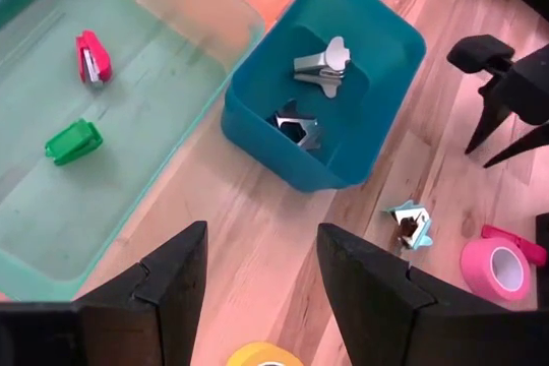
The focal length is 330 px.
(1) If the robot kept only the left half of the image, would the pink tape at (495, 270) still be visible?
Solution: no
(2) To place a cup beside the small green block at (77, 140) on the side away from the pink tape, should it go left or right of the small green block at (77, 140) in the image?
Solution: left
